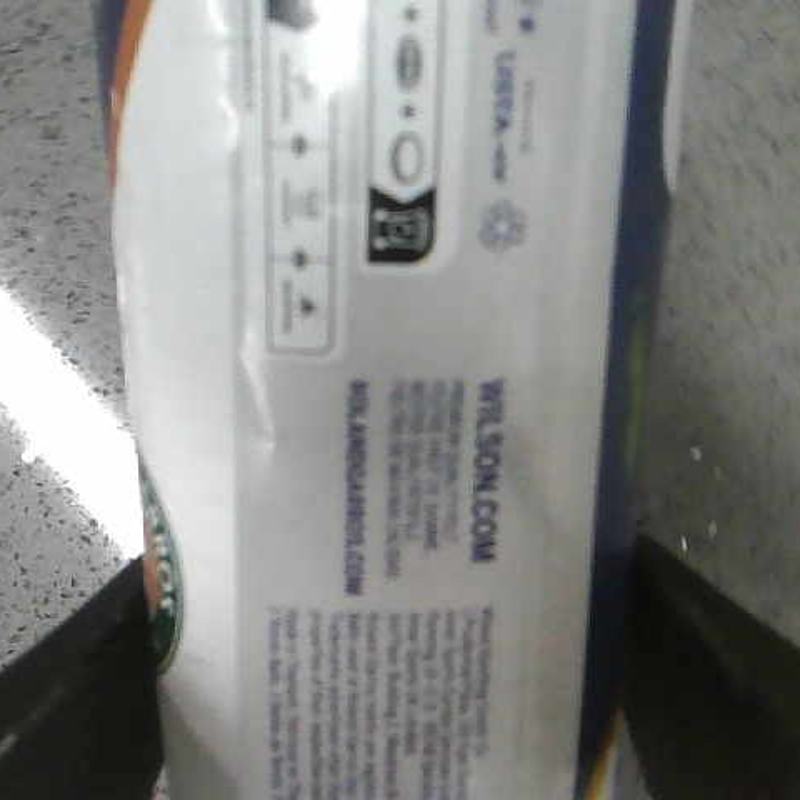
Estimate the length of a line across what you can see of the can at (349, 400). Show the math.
True span ≈ 5.0 cm
Edge pixels: (129, 400), (635, 400)
Span in the image = 635 - 129 = 506 px
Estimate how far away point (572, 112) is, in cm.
7.3
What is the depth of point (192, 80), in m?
0.070
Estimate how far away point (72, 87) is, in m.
0.234
